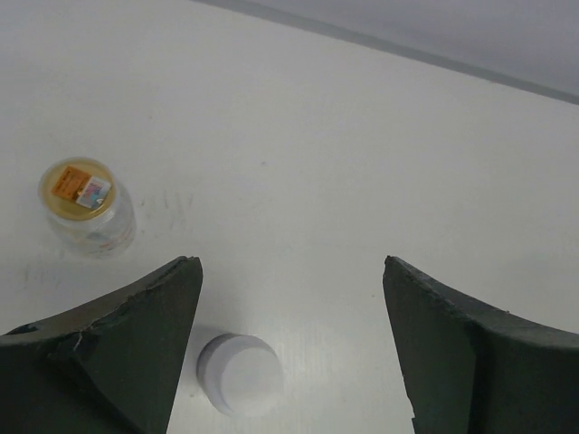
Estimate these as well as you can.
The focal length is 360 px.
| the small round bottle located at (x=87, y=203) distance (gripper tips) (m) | 0.120 |
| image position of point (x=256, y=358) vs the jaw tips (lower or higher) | lower |
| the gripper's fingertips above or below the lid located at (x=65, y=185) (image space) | below |
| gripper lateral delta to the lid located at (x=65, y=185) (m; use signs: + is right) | -0.122 |
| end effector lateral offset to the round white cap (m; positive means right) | -0.029 |
